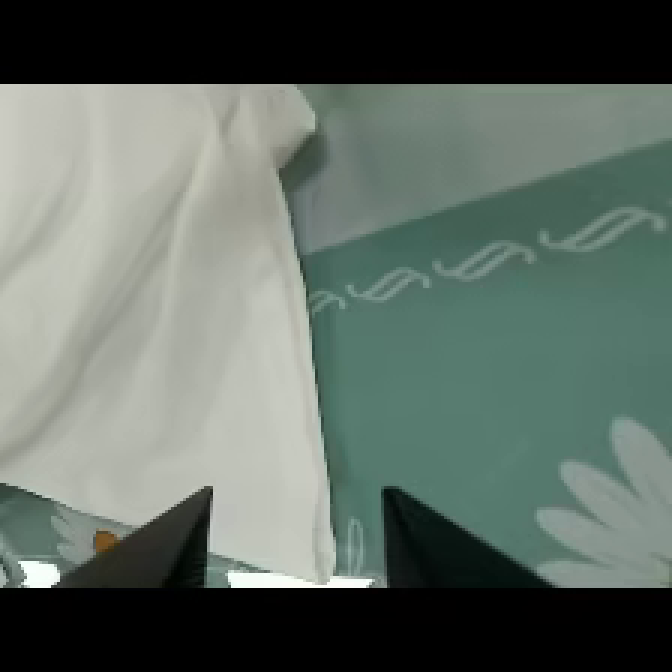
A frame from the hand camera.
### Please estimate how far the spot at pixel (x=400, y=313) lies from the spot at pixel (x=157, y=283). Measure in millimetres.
125mm

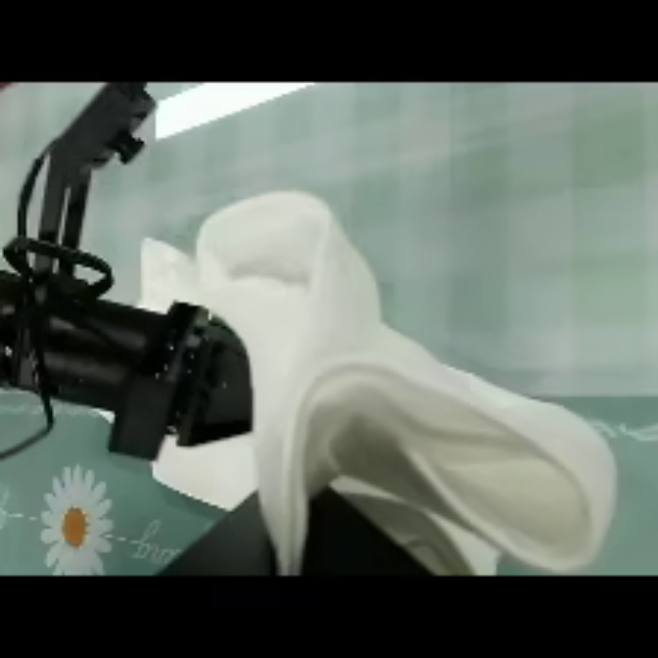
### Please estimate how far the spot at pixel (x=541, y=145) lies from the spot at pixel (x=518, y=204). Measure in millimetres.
37mm

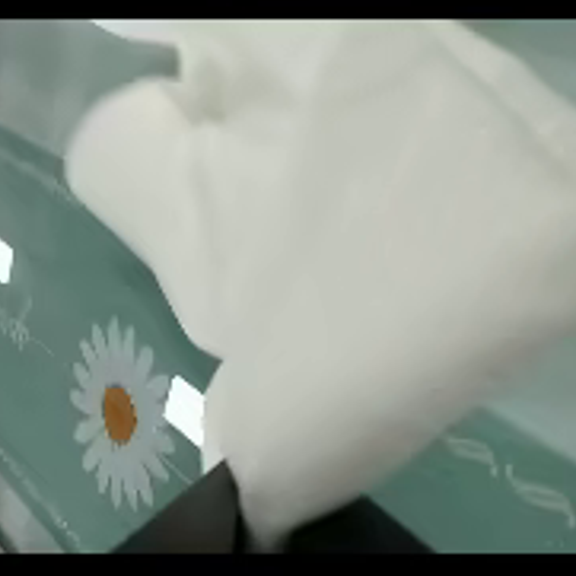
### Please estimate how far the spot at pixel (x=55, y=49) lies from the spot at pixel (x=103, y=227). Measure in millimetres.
125mm

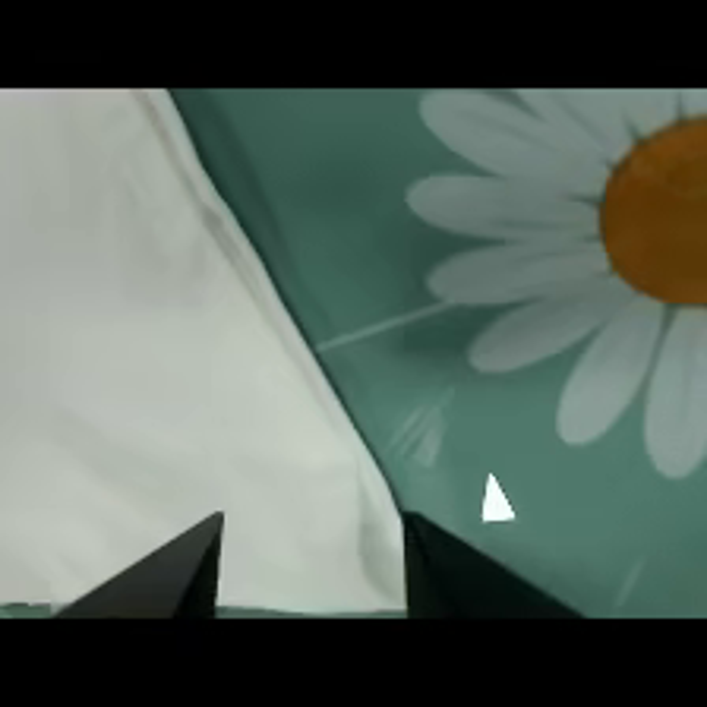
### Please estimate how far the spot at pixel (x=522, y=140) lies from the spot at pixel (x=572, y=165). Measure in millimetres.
12mm

